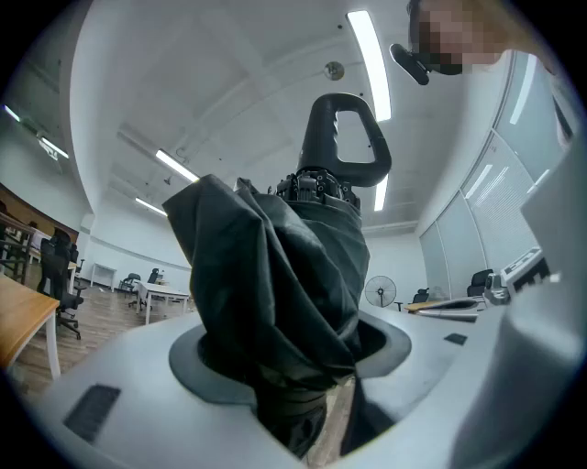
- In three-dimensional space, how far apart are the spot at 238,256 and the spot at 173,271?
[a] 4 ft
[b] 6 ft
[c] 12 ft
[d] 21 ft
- [d]
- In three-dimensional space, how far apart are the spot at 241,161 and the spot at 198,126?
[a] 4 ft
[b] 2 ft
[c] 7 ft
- [a]
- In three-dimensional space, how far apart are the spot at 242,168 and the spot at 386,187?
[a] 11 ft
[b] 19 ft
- [a]
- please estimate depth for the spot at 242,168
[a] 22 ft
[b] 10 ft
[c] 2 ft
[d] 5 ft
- [b]
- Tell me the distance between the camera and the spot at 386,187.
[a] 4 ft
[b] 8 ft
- [b]
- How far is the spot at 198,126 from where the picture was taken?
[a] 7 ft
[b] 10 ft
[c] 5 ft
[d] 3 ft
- [a]
